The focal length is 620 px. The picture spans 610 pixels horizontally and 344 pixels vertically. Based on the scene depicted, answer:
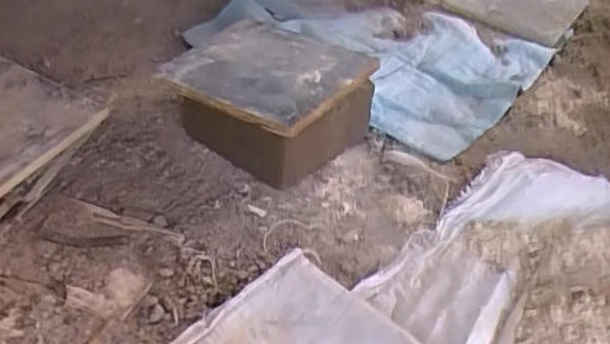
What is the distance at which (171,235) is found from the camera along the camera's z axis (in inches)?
30.09

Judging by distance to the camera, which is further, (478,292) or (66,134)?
(66,134)

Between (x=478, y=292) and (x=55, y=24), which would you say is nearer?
(x=478, y=292)

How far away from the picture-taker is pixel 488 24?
1.300 metres

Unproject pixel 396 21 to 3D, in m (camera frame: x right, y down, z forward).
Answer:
(0.187, -0.307, 1.282)

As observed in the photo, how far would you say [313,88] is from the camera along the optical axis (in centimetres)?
84.1

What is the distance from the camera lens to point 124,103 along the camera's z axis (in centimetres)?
99.9

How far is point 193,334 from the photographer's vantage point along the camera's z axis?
64.5cm

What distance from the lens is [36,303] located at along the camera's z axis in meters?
0.683

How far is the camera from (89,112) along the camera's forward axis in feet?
2.863

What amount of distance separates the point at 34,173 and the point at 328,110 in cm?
40.6

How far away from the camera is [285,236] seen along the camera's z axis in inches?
30.94

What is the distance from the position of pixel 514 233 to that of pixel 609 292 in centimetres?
13.1

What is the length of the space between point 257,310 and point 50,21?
84.3 cm

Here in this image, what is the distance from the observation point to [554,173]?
0.873m

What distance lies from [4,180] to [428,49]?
779mm

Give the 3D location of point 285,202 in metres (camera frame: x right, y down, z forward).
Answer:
(-0.026, 0.041, 0.823)

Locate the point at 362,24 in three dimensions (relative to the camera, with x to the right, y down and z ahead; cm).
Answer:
(11.3, -29.3, 124.0)

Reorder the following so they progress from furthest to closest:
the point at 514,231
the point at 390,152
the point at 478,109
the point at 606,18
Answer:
the point at 606,18 > the point at 478,109 > the point at 390,152 > the point at 514,231

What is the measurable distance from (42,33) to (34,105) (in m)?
0.412

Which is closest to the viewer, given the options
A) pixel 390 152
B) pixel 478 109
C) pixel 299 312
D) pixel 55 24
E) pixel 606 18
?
pixel 299 312

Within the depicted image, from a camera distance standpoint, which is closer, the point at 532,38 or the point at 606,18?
the point at 532,38

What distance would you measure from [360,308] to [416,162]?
30.3 centimetres
